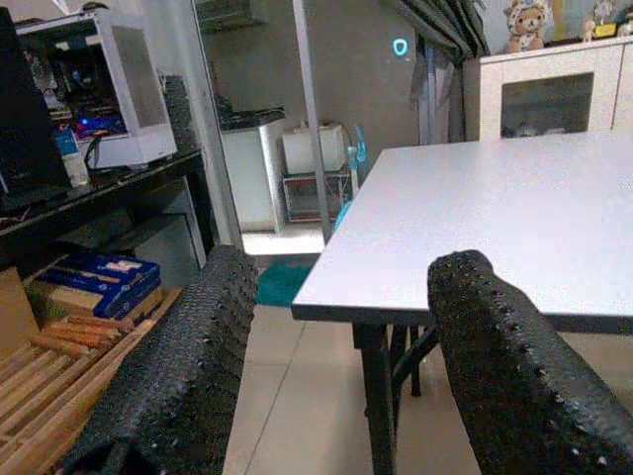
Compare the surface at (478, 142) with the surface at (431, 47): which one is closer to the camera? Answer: Looks like the surface at (478, 142).
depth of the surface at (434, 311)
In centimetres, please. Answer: Looks like 10.6 cm.
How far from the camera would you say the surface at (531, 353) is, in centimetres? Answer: The surface at (531, 353) sits about 6.4 cm away.
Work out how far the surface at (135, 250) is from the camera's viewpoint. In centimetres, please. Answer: About 134.1 cm.
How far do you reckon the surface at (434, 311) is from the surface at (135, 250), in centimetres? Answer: Approximately 138.8 cm.
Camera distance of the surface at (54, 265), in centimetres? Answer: About 106.7 cm from the camera.
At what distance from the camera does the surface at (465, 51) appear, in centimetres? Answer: The depth is 139.0 cm.
